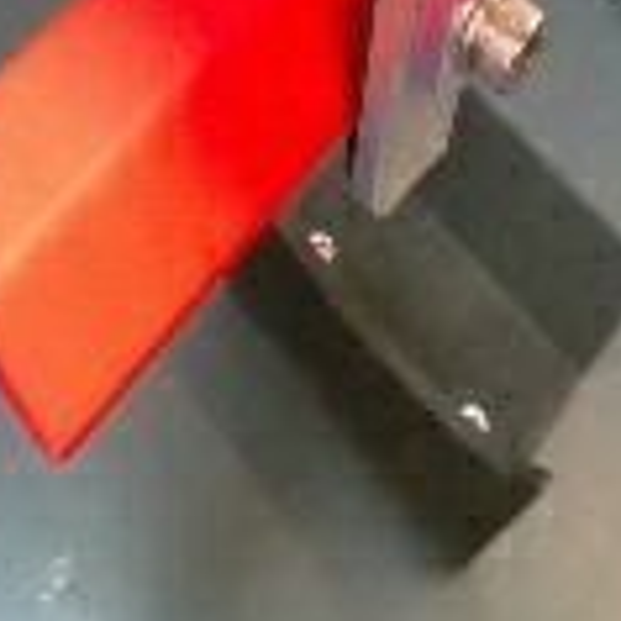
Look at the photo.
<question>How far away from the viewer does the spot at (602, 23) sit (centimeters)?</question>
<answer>39.7 cm.</answer>
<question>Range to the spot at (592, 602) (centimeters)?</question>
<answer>30.5 cm.</answer>
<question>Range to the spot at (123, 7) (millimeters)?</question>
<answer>111 mm.</answer>
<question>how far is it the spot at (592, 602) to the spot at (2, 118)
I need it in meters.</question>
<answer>0.262 m.</answer>
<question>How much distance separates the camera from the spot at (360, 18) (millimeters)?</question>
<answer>129 mm.</answer>
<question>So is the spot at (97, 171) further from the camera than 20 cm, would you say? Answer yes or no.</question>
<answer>No.</answer>
